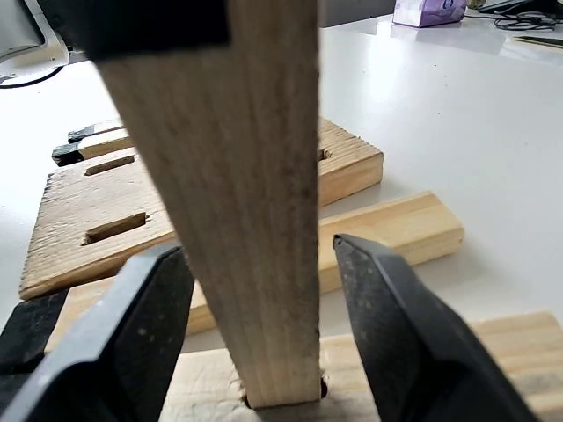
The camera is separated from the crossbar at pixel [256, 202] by 4.8 centimetres.
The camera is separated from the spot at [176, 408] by 9.9 centimetres.
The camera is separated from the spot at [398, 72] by 38.0 centimetres.
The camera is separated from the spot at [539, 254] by 14.2 centimetres.
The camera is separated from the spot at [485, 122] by 25.0 centimetres.
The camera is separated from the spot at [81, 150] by 25.2 centimetres.
